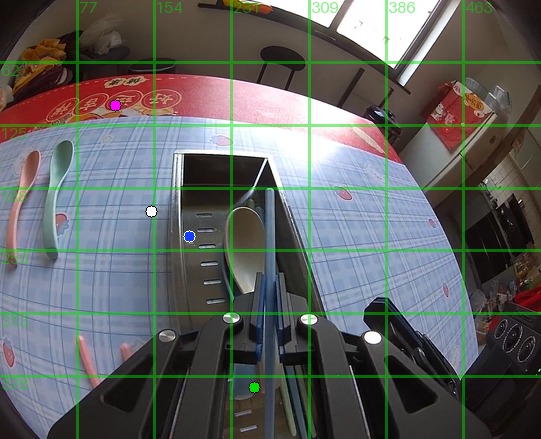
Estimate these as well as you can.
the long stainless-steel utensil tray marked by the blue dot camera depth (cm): 17.2
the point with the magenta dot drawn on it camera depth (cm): 23.3
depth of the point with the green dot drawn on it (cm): 11.4
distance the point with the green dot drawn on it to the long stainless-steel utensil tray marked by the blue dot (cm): 13.4
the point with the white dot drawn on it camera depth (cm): 17.1
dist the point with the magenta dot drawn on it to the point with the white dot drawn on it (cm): 24.4
